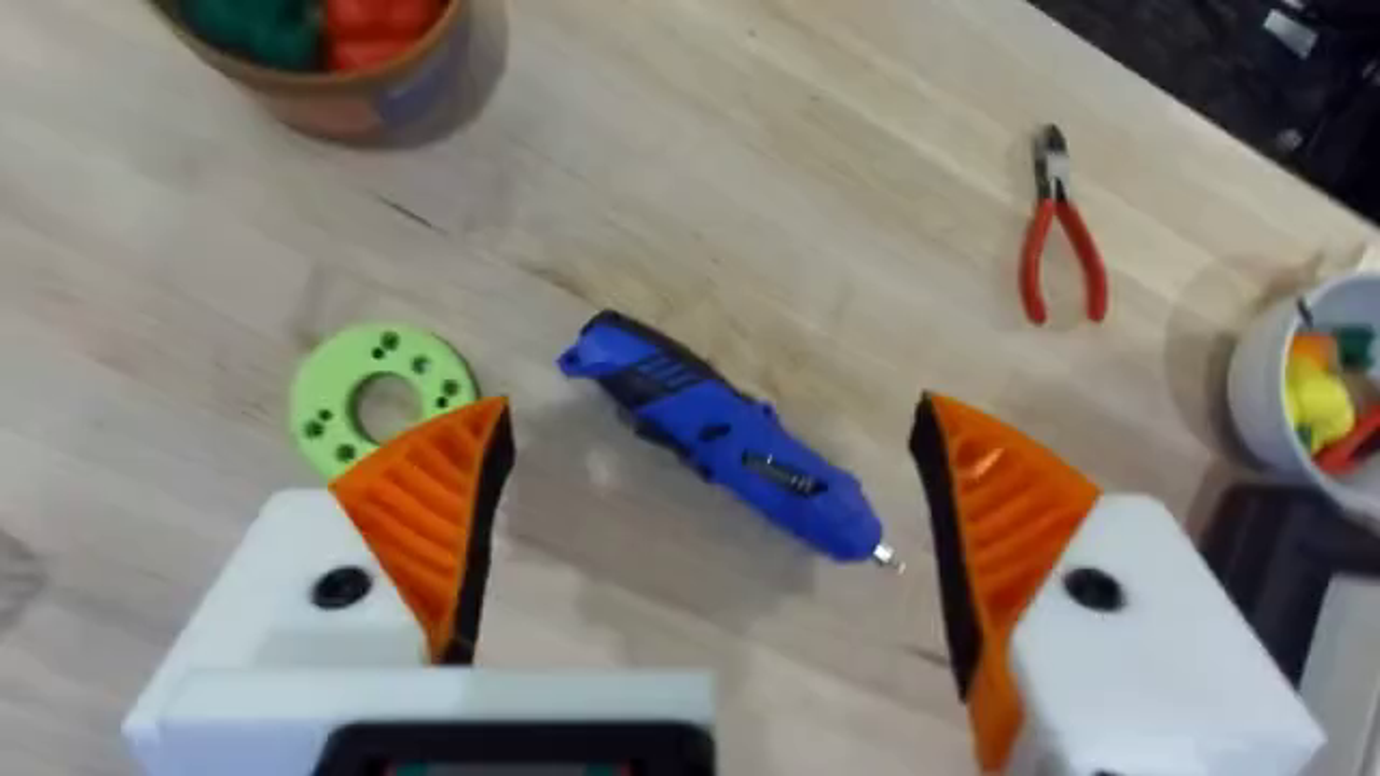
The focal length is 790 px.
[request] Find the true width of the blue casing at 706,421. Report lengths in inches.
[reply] 2 in
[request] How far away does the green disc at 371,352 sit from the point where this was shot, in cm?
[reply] 40 cm
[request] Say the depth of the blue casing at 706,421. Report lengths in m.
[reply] 0.42 m
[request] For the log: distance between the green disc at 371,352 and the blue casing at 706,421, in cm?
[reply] 18 cm
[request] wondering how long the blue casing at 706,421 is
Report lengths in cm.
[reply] 20 cm
